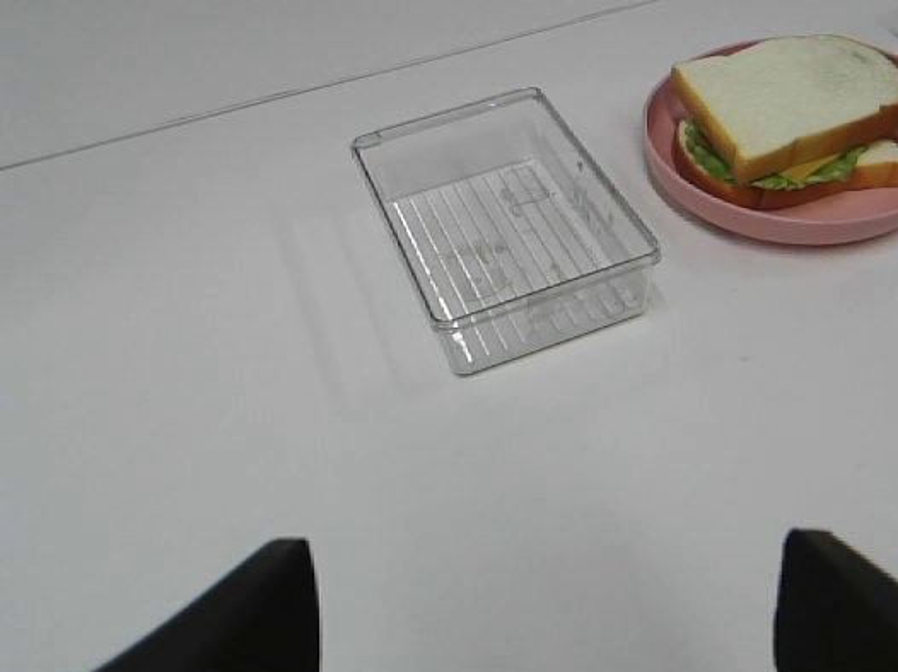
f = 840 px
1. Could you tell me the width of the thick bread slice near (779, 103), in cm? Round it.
About 13 cm.
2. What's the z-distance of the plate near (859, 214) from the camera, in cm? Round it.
Roughly 53 cm from the viewpoint.
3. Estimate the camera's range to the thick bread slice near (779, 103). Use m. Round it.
That's 0.53 m.
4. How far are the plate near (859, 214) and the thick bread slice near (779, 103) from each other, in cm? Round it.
Somewhere around 9 cm.
